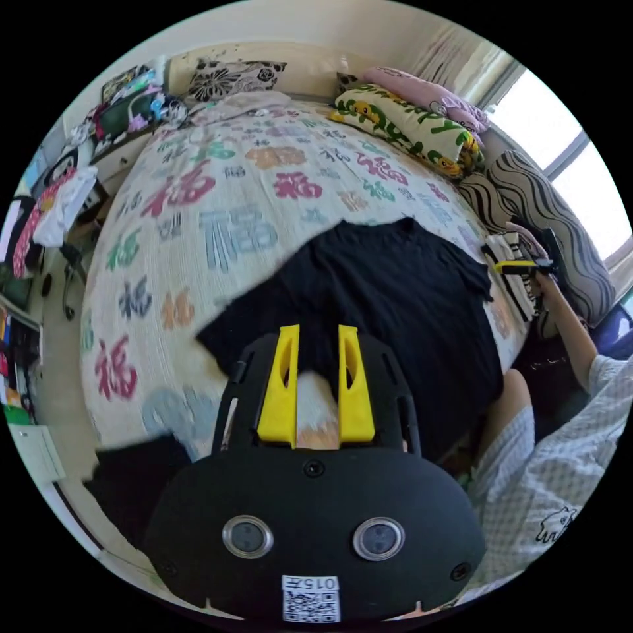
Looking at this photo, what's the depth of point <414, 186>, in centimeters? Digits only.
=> 58.0
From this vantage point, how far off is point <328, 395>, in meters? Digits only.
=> 0.296
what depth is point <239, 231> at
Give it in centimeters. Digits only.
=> 33.9
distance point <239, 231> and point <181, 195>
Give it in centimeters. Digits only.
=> 23.2
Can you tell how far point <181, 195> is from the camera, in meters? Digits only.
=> 0.328
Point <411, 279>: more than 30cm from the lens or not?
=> yes
